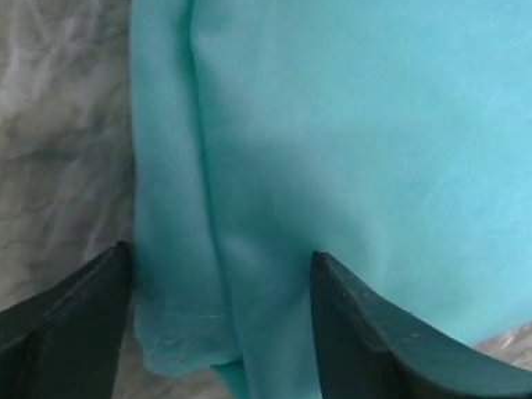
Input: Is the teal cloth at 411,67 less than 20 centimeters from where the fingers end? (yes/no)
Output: Yes.
